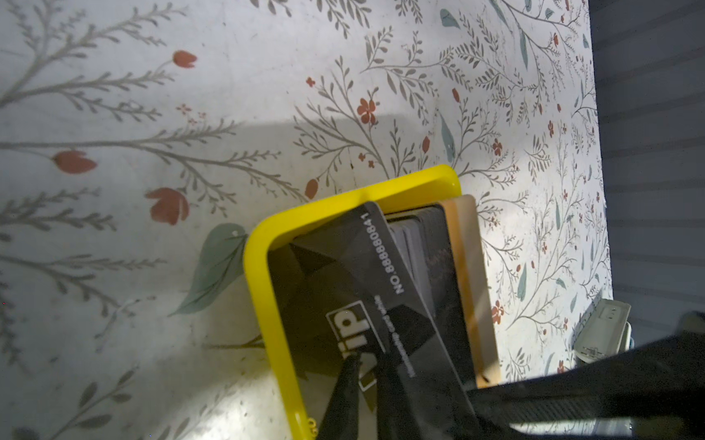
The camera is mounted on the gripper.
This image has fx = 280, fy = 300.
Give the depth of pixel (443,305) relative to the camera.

roughly 4.1 inches

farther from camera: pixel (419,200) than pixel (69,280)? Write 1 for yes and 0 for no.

1

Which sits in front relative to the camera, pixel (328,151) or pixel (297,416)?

pixel (297,416)

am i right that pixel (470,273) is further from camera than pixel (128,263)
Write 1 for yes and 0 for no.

1

